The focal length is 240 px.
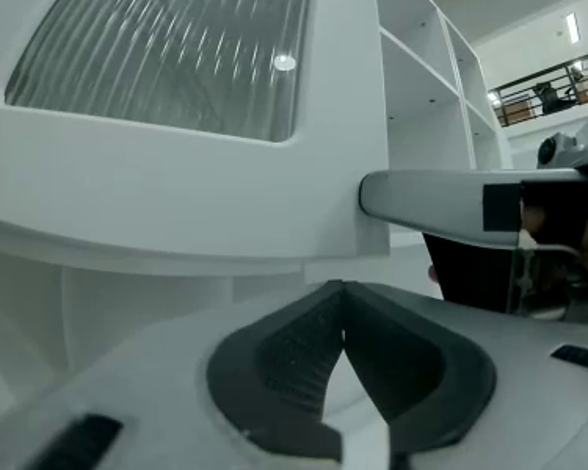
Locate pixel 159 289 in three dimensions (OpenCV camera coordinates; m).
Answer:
(-0.200, 0.087, 0.353)

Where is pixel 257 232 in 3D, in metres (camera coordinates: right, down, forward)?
(-0.018, -0.001, 0.122)

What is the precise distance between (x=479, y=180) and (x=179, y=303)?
1.328 ft

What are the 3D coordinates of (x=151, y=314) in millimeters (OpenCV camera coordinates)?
(-212, 125, 349)

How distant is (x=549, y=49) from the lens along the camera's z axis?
1.809m

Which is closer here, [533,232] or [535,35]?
[533,232]

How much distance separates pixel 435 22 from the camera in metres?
0.403

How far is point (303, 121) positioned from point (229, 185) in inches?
2.10

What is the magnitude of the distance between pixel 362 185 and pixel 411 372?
0.303 feet

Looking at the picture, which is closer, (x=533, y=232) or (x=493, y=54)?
(x=533, y=232)

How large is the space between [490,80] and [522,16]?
57.45 inches

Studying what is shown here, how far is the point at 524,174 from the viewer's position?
6.3 cm

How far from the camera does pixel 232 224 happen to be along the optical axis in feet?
0.386

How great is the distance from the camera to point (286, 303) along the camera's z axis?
0.311ft

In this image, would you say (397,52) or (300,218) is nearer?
(300,218)

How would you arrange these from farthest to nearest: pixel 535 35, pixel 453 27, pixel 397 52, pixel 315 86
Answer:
pixel 535 35, pixel 453 27, pixel 397 52, pixel 315 86

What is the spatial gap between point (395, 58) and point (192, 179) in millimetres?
411

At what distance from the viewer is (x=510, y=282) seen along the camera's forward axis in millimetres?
106

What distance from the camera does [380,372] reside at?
9.1 cm

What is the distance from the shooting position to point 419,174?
0.091m

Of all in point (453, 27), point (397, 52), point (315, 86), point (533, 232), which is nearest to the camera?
point (533, 232)

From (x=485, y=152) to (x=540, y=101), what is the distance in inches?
171.62

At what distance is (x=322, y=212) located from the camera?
0.423 feet
